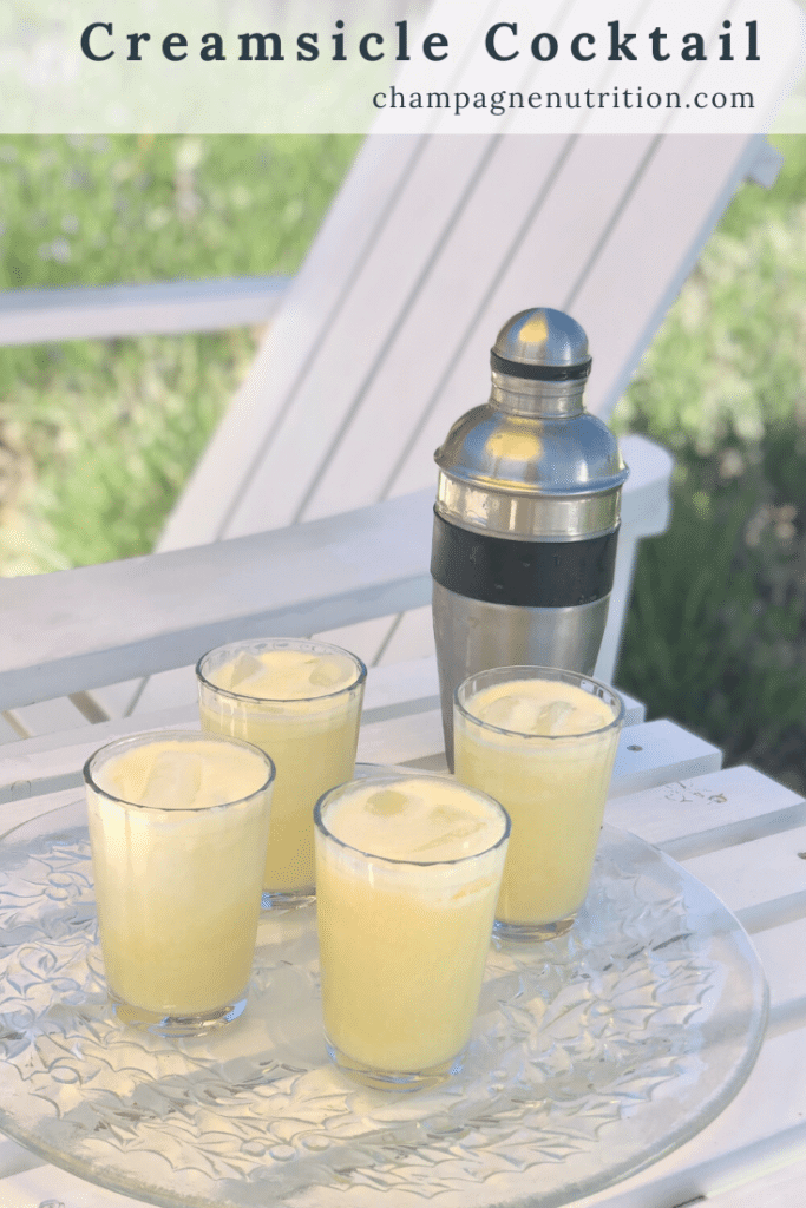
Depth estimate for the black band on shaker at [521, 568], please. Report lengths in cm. Close to 100.5 cm.
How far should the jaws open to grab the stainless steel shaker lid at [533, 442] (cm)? Probably around 7.8 cm.
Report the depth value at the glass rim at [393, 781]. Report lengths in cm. Its depth is about 85.0 cm.
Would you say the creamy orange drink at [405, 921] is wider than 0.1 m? no
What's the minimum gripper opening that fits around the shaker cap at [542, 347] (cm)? Approximately 4.3 cm.
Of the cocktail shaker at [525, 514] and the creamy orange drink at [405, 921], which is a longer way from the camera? The cocktail shaker.
